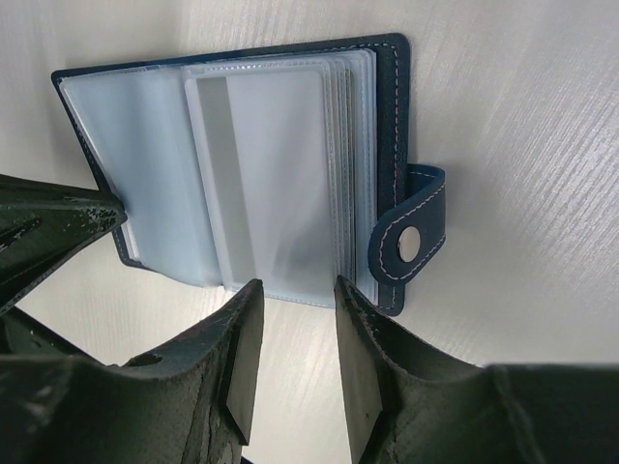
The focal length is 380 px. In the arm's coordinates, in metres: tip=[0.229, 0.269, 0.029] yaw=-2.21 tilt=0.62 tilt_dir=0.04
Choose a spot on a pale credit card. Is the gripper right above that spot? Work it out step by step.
Pale credit card: at (271, 174)
Spot straight below the gripper: (306, 279)
Error right in the image ≈ -0.015 m
Error up in the image ≈ 0.041 m
Image right, in the arm's axes = (cos(yaw), sin(yaw)) = (cos(-2.21), sin(-2.21)) = (-0.597, -0.803)
Image up, in the arm's axes = (-sin(yaw), cos(yaw)) = (0.803, -0.597)
Move = error right × image right + error up × image up = -0.015 × (-0.597, -0.803) + 0.041 × (0.803, -0.597) = (0.042, -0.012) m
Goal = tip + move = (0.229, 0.269) + (0.042, -0.012) = (0.271, 0.257) m
Length of the move = √(0.042² + (-0.012)²) = 0.044 m
Lined up (within 0.02 m)? 0.044 ≥ 0.02, so no
